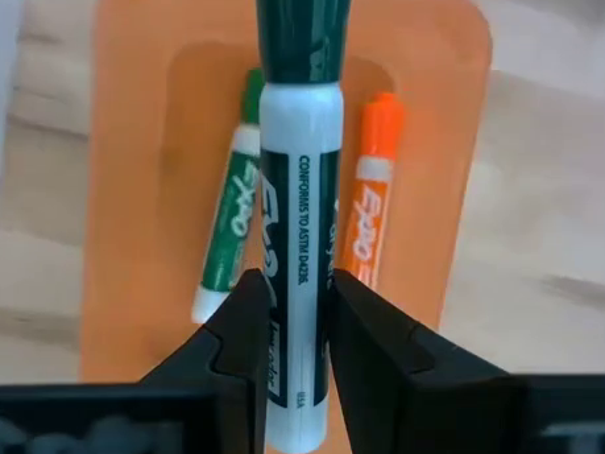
Question: distance the surface at x=29, y=40 and the surface at x=244, y=37
(in centimeters) Just the number.
Answer: 9.8

Question: Compute the depth of the surface at x=29, y=40 in camera coordinates. (in centimeters) Just the number.
Answer: 18.3

Question: Please give distance of the surface at x=201, y=298 from the surface at x=160, y=159. (in centimeters) Just the number.
Answer: 6.9

Question: what depth is the surface at x=160, y=159 at
(in centimeters) Just the number.
Answer: 19.9

Question: In this photo, does the surface at x=201, y=298 lie less than 9.9 cm from the point the shot was taken from? Reply YES or NO.
Answer: NO

Question: Quick check: how far is the surface at x=479, y=115 from the surface at x=12, y=298, in centimeters? Just the number.
Answer: 24.5

Question: How much distance separates the camera from the surface at x=479, y=115, in centimeters? Just the number.
Answer: 20.8

